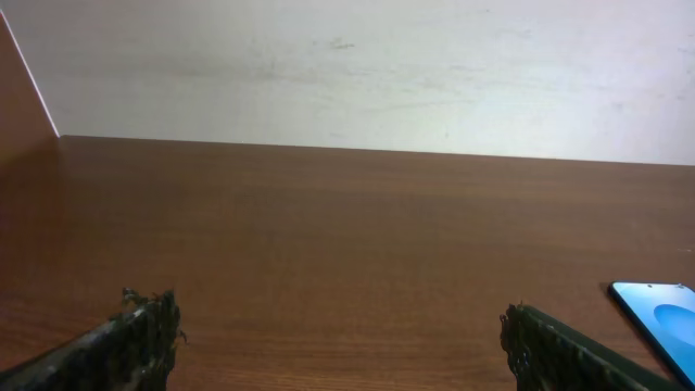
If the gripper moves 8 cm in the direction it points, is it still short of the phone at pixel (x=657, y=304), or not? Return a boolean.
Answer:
True
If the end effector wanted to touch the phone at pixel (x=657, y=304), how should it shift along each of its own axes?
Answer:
It's 285 mm right, 158 mm down and 174 mm forward in the gripper's frame.
